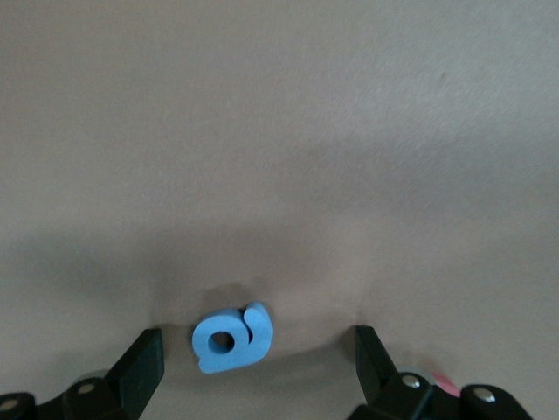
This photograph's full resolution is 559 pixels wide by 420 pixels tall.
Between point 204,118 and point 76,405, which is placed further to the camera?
point 204,118

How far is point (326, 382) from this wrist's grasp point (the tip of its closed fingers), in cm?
3.8

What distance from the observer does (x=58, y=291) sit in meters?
0.147

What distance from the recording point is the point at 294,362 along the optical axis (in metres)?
0.147

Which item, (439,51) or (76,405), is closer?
(76,405)

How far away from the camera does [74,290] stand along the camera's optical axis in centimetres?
14.7

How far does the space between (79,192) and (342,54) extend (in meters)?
0.123

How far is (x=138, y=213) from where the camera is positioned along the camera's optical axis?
143mm

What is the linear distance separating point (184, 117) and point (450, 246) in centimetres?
12.2

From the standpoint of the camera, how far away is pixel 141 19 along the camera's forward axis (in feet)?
0.445

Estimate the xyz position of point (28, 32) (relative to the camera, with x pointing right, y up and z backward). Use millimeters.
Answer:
(-104, 73, -137)

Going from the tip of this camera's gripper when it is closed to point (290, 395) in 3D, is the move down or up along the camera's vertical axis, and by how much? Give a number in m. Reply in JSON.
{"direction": "down", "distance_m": 0.021}

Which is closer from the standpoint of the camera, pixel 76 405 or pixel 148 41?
pixel 76 405

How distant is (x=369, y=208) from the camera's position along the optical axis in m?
0.140

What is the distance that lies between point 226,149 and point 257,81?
1.18 inches

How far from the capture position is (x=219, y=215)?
0.142 meters

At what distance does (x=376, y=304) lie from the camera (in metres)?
0.144

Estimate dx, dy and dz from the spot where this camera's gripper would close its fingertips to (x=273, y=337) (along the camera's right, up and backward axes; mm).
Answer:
(7, 5, 17)

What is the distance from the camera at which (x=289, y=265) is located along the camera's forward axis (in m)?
0.143

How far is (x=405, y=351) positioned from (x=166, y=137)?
13.6 cm

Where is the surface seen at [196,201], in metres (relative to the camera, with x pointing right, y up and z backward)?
(-0.035, 0.004, -0.142)

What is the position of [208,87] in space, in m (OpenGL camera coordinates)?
(-0.030, 0.050, -0.138)

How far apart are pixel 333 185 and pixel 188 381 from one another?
0.107 meters

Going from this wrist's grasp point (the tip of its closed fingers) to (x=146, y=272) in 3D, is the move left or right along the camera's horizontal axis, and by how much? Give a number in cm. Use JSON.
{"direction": "left", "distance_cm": 4.8}

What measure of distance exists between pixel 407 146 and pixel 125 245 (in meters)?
0.126
